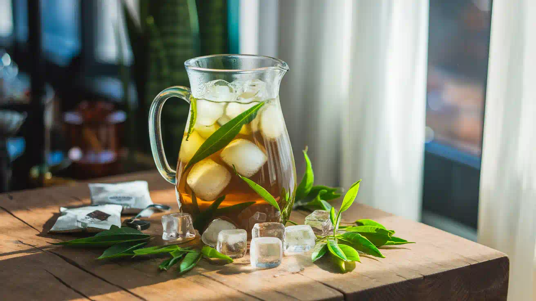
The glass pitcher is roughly 15.2 cm across.
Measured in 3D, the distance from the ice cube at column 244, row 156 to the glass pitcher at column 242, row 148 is 1.0 cm.
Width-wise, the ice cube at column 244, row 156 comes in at 4.8 cm.
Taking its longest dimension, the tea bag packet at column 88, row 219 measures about 9.0 cm.
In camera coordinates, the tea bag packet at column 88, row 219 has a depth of 97.1 cm.
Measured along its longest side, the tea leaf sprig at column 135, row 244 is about 19.5 cm.
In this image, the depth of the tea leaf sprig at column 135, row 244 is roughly 90.5 cm.
